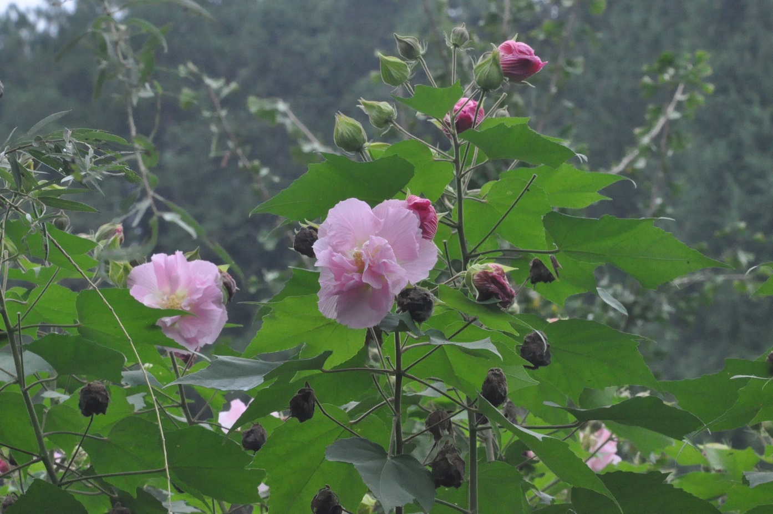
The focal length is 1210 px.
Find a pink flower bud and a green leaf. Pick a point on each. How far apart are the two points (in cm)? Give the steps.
Pink flower bud: at (519, 60), depth ≈ 94.2 cm
Green leaf: at (627, 246), depth ≈ 90.2 cm
Gap across the image ≈ 16.3 cm
Depth gap = 94.2 − 90.2 = 4.0 cm
Straight-line distance = √(gap across the image² + depth gap²) = √(16.3² + 4.0²) = 16.8 cm
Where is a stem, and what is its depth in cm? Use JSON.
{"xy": [505, 213], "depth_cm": 89.9}
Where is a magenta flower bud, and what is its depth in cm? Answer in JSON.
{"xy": [492, 284], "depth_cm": 82.3}
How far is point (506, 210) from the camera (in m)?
0.936
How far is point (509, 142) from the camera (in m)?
0.867
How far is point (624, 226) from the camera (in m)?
0.889
